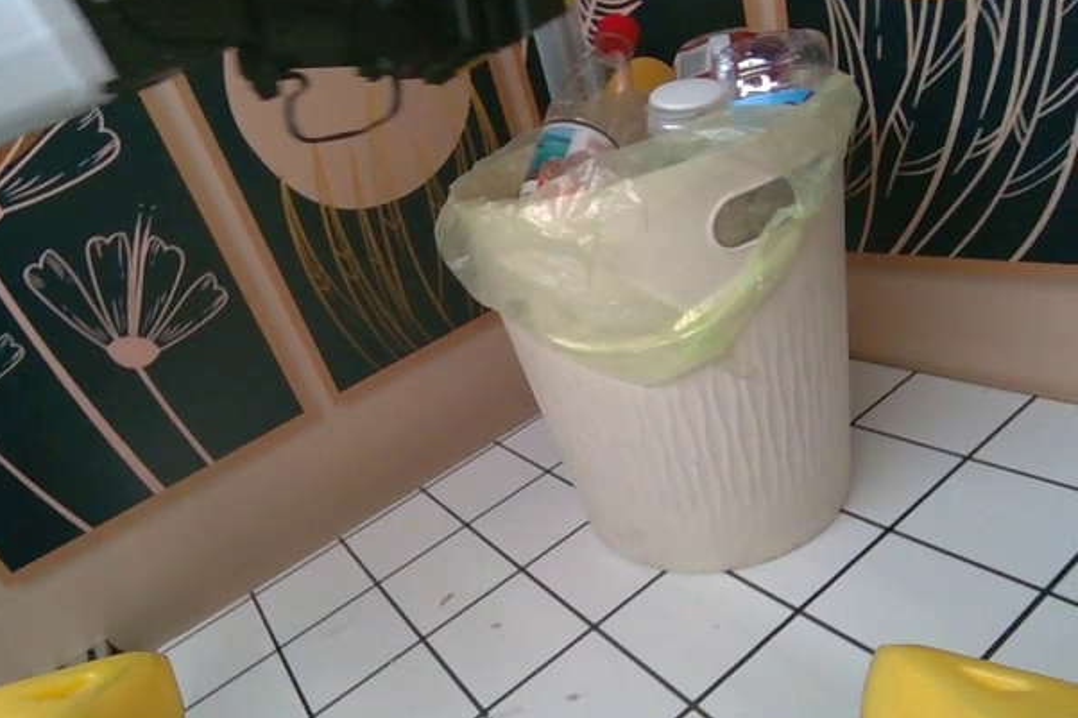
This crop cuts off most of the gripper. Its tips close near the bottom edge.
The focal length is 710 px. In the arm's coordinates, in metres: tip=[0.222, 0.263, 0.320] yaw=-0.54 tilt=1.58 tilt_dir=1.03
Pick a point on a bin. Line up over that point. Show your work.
Bin: pixel (702, 401)
Spot straight below the gripper: below the picture
Error right in the picture: about 0.078 m
Error up in the picture: about 0.323 m
Picture right, in the arm's axes = (cos(yaw), sin(yaw)) = (cos(-0.54), sin(-0.54)) = (0.858, -0.514)
Picture up, in the arm's axes = (-sin(yaw), cos(yaw)) = (0.514, 0.858)
Move = error right * picture right + error up * picture up = 0.078 * (0.858, -0.514) + 0.323 * (0.514, 0.858) = (0.233, 0.237) m
Target = tip + move = (0.222, 0.263) + (0.233, 0.237) = (0.455, 0.500) m
Distance to move = sqrt(0.233^2 + 0.237^2) = 0.332 m
Already lined up (within 0.02 m)? 0.332 >= 0.02, so no
